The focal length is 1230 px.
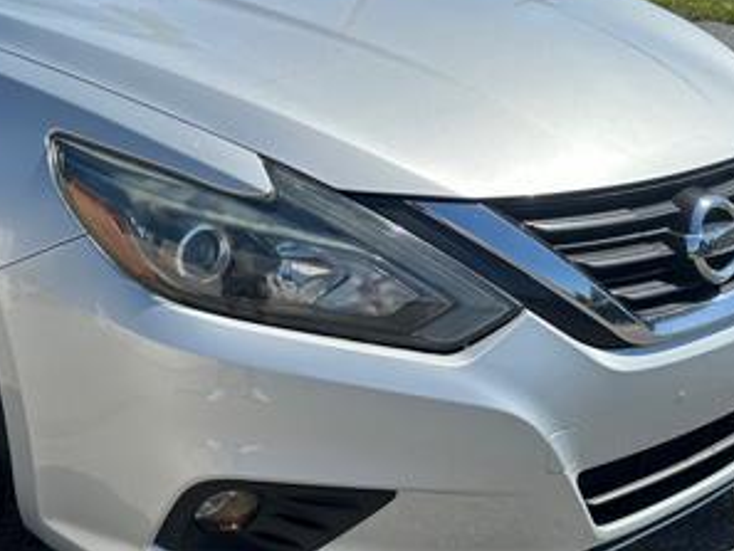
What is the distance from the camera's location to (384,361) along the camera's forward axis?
1.94 m

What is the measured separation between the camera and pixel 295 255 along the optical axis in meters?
1.96

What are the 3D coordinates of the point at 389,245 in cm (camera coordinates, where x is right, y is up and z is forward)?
(3, 5, 198)

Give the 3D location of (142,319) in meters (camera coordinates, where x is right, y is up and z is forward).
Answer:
(-0.36, -0.07, 1.94)

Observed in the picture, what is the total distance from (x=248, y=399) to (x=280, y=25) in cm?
94

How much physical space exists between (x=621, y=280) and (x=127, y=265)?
824mm

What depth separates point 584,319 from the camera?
2053 mm

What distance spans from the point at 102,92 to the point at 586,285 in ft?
2.94

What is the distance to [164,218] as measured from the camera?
198 centimetres

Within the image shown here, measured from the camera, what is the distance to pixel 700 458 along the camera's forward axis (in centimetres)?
234

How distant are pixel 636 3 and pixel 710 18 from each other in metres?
7.49

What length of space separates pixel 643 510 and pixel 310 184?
2.70 feet

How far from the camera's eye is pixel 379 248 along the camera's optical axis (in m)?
1.97

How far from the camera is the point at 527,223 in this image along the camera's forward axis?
206 centimetres

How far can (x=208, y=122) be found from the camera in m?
2.08

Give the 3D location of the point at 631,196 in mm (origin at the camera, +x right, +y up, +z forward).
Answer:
(447, 138, 2185)

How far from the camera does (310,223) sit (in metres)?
1.98

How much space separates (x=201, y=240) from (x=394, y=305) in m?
0.32
